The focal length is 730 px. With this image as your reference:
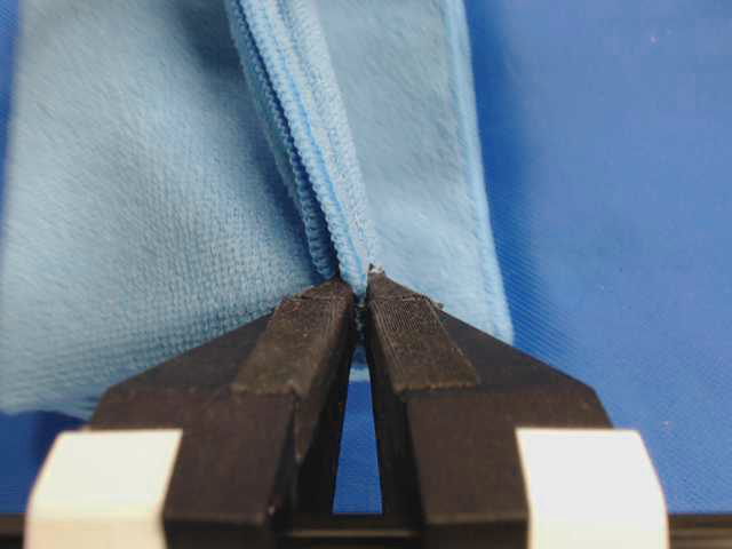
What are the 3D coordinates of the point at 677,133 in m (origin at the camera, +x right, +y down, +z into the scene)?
(0.088, -0.037, 0.197)

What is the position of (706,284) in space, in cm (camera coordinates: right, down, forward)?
(9.0, 0.4, 18.6)

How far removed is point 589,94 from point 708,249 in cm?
5.2

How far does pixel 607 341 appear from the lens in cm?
18.3

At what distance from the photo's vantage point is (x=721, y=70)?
0.20 m

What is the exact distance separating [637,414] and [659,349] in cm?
1.8

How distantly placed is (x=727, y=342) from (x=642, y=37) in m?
0.09

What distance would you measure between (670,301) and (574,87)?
0.06 metres

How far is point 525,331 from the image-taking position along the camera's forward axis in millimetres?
187

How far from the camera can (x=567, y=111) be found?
198 mm

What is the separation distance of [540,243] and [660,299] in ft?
0.11

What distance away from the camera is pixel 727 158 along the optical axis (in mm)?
194

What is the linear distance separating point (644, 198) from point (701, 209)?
15 millimetres

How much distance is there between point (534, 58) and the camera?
0.665 ft

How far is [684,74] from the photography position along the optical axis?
0.660ft

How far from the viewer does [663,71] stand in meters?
0.20

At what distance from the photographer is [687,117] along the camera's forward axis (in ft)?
0.65

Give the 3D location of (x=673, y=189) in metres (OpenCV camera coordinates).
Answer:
(0.085, -0.021, 0.192)
